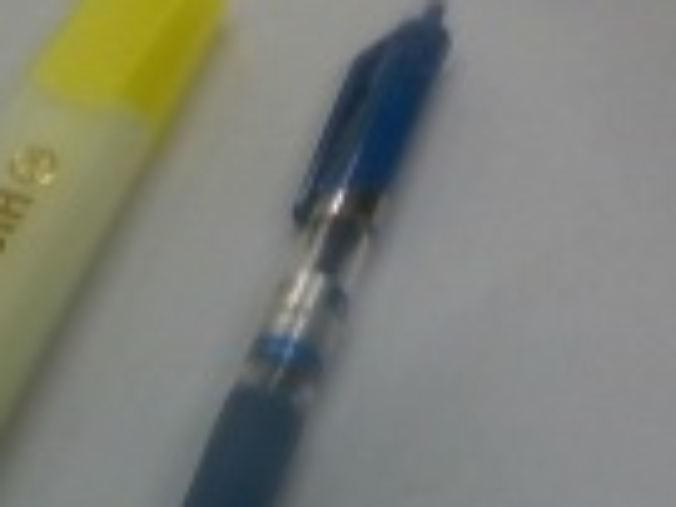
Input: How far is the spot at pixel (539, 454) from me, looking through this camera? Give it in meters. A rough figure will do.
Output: 0.16 m
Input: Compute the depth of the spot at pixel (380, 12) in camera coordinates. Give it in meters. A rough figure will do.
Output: 0.22 m
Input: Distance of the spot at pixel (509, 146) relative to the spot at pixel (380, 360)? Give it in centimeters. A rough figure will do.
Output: 5 cm
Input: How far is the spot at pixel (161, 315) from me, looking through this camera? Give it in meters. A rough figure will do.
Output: 0.17 m
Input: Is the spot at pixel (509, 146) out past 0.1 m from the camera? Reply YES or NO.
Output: YES
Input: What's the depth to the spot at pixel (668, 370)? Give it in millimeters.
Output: 176 mm
